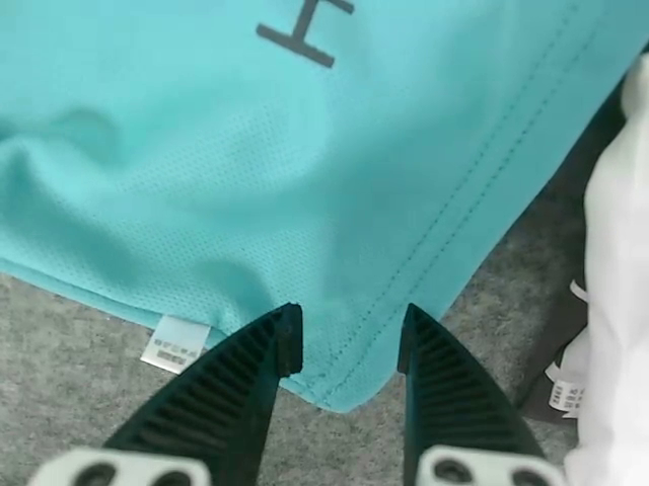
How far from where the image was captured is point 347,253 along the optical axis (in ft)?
0.468

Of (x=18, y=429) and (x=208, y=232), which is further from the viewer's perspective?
(x=18, y=429)

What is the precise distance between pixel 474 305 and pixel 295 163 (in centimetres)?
7.5

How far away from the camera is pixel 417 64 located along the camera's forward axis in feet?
0.397

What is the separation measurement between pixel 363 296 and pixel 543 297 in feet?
0.191

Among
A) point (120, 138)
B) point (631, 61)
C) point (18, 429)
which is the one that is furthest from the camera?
point (18, 429)

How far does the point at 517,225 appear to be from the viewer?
0.460ft

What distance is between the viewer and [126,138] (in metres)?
0.130

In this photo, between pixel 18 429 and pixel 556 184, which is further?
pixel 18 429

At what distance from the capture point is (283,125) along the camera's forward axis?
5.04 inches

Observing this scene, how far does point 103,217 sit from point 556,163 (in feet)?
0.423

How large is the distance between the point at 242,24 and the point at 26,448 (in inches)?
7.10

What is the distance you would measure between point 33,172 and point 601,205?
15.2cm

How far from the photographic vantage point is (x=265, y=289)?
0.467ft

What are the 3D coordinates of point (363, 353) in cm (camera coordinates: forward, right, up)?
(15.2, 1.4, -3.8)

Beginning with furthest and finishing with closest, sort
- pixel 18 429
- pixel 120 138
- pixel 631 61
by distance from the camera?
pixel 18 429 > pixel 120 138 > pixel 631 61

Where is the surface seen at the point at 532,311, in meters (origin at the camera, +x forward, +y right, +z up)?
(0.152, 0.070, -0.024)

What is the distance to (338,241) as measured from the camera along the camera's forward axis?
14.1 centimetres

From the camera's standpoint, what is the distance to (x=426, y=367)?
0.101 metres

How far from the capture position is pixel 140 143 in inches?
5.14

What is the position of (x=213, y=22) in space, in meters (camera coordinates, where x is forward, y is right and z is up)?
(0.119, -0.028, 0.056)

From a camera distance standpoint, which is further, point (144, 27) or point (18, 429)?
point (18, 429)
